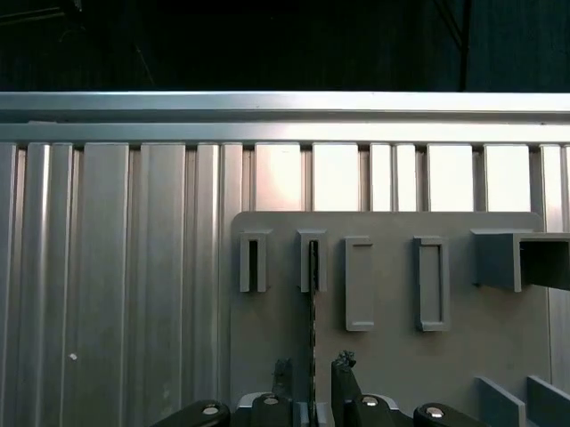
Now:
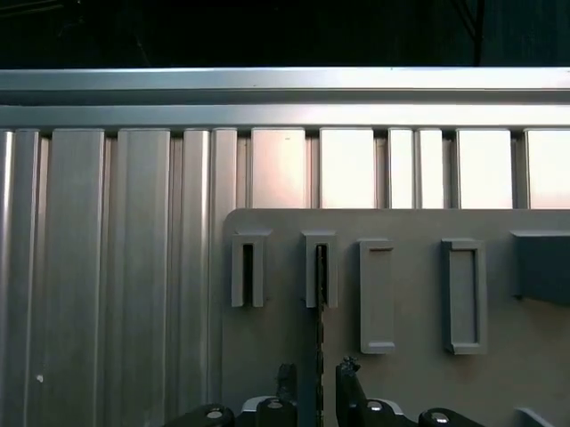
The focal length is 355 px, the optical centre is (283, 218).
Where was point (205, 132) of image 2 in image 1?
[215, 146]
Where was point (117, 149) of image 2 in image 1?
[139, 159]
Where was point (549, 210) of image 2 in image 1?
[503, 212]
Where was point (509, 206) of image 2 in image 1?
[470, 209]
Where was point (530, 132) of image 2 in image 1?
[488, 147]
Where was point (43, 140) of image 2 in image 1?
[75, 153]
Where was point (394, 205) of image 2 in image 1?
[375, 208]
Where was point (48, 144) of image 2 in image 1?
[80, 156]
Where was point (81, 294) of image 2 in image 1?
[110, 283]
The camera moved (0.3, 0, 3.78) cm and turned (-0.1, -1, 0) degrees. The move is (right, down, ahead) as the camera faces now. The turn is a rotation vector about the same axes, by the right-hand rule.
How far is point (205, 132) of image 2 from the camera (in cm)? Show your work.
Same point in image 1: (215, 146)
Lens distortion: small
With the camera's turn undone = (215, 146) rotated by (0.1, 1, 0) degrees = (221, 146)
Shift in x = 221 − 205 = 16 px
Pixels from centre = 221 − 283 = -62 px
Depth = (focal length × move right − pixels from centre × move ahead) ÷ shift = (355 × 0.3 − (-62) × 3.78) ÷ 16 = (106.5 − (-234.36)) ÷ 16 = 340.86 ÷ 16 = 21.3 cm
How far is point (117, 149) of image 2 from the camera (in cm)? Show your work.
Same point in image 1: (139, 159)
Lens distortion: small
With the camera's turn undone = (139, 159) rotated by (0.1, 1, 0) degrees = (146, 159)
Shift in x = 146 − 117 = 29 px
Pixels from centre = 146 − 283 = -137 px
Depth = (focal length × move right − pixels from centre × move ahead) ÷ shift = (355 × 0.3 − (-137) × 3.78) ÷ 29 = (106.5 − (-517.86)) ÷ 29 = 624.36 ÷ 29 = 21.5 cm
